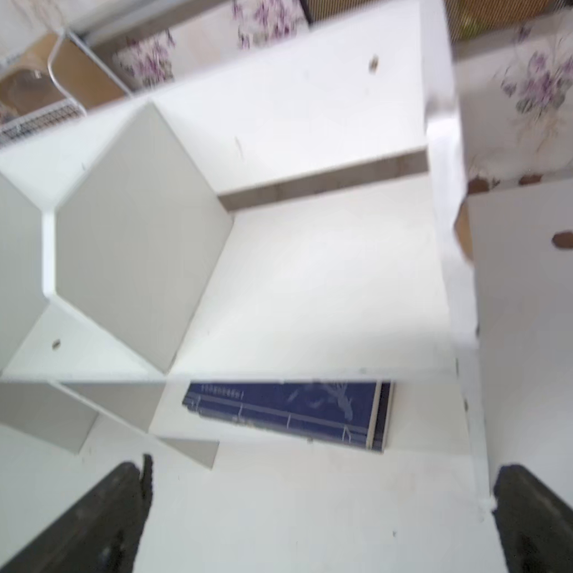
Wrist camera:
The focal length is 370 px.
Operator: Sideways, where's the blue book compared to the fingertips in cm? Leave out the unit. Use signs: + is right.
Robot: +2.1
Operator: How far does the TCP still need to travel forward to reach the level of the blue book in cm? Leave out the unit.
Robot: 15.6
